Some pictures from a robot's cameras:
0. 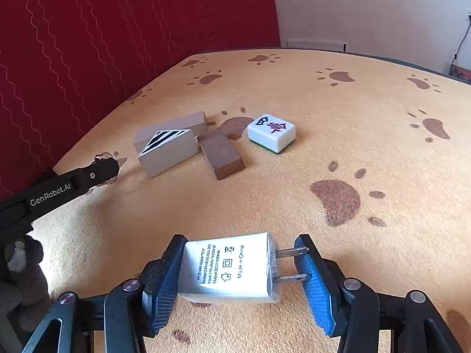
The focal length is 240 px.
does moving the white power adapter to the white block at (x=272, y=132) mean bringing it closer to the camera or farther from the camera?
Farther.
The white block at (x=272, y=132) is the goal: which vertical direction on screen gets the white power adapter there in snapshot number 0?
Up.
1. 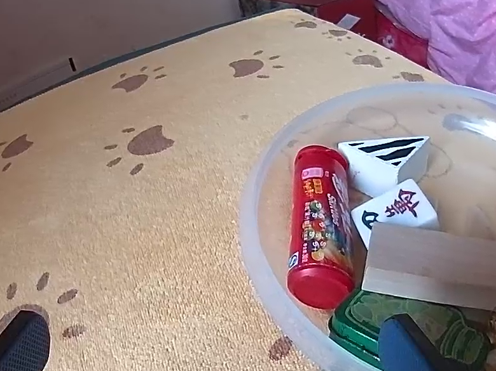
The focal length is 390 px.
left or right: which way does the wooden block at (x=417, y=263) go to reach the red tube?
Left.
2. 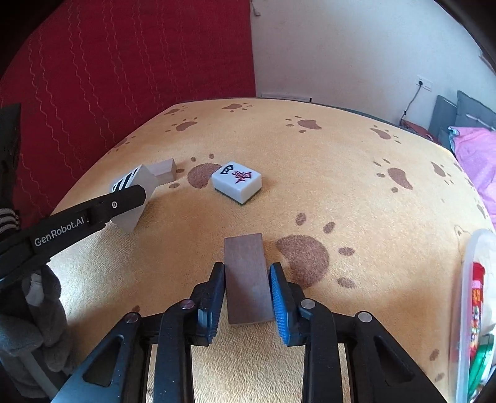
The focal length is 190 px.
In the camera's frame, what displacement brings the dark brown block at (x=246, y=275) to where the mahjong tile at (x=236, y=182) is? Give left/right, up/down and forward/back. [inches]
0.3 inches left; 2.6 inches up; 2.0 inches forward.
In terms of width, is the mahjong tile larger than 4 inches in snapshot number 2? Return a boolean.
False
